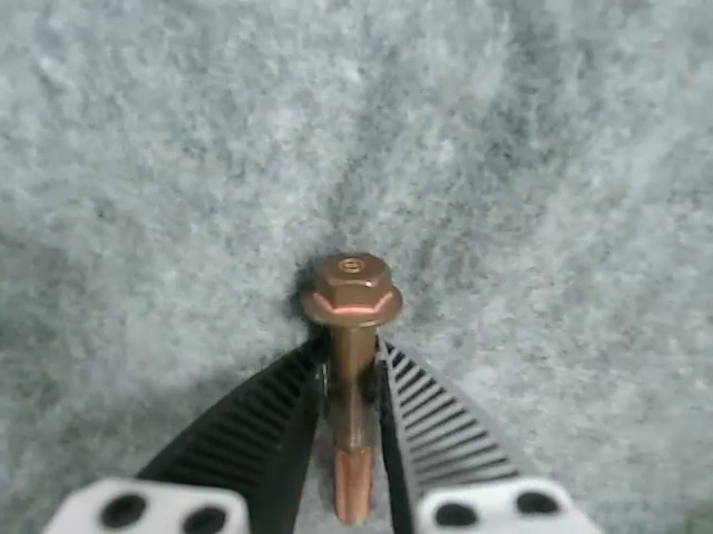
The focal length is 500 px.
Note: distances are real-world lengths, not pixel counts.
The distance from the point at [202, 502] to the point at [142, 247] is 47 mm.
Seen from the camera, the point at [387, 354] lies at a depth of 108 mm.
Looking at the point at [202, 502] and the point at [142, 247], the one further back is the point at [142, 247].
